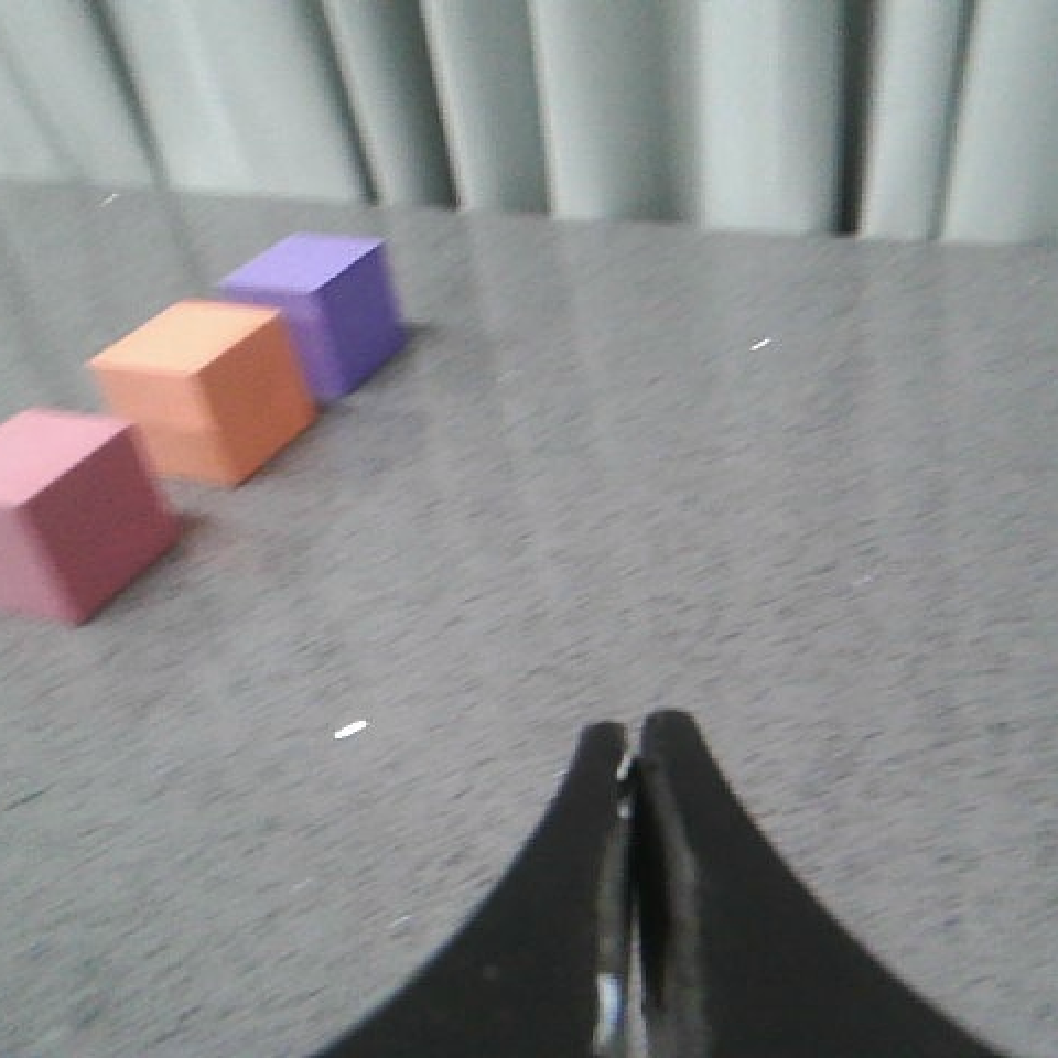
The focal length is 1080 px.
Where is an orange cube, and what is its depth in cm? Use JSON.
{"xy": [208, 375], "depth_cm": 47.8}
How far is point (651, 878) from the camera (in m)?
0.094
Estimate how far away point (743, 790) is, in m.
0.330
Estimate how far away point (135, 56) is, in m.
0.829
